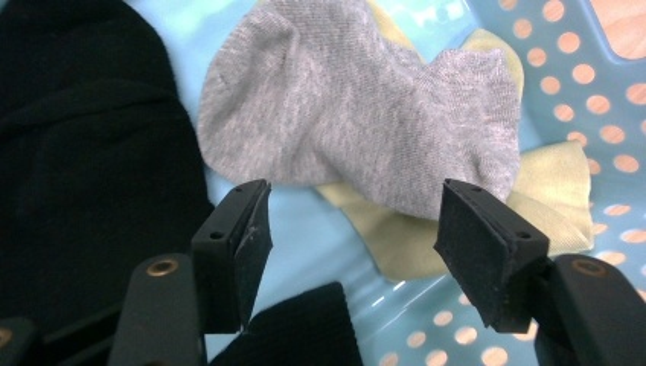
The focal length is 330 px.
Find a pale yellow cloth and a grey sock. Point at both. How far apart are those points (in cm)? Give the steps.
Pale yellow cloth: at (555, 199), depth ≈ 14.6 cm
Grey sock: at (366, 115), depth ≈ 12.6 cm
Offset in the image plane ≈ 9.3 cm
Depth offset = 14.6 − 12.6 = 2.0 cm
Total distance = √(offset in the image plane² + depth offset²) = √(9.3² + 2.0²) = 9.5 cm
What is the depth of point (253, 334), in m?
0.142
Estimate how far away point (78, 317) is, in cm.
12.3
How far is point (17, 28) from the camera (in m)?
0.118
